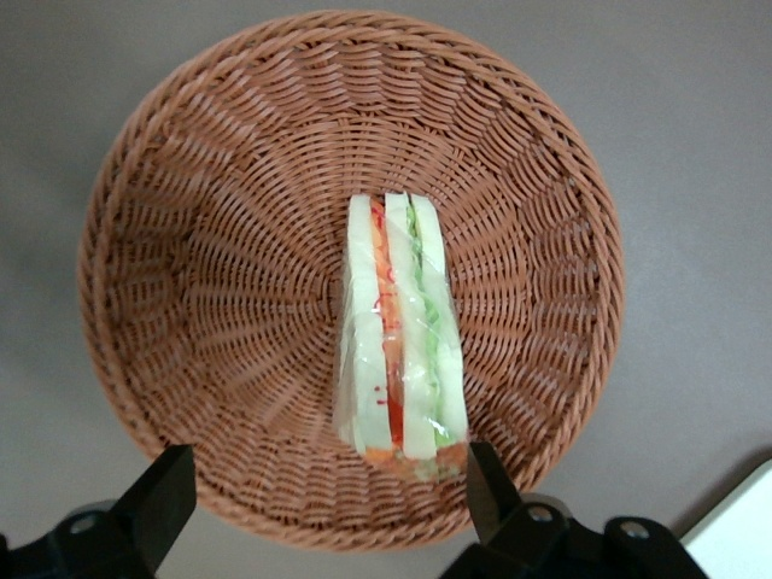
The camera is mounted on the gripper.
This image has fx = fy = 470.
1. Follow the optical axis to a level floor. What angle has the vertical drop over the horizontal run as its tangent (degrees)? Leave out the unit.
80
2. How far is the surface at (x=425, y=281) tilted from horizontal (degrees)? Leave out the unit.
45
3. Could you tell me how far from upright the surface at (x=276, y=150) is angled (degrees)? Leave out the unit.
81
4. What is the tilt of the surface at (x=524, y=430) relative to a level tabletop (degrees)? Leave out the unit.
62
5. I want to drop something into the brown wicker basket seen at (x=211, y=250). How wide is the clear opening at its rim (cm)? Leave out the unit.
27.2
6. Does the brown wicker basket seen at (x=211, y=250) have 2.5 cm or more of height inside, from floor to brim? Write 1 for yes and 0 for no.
1
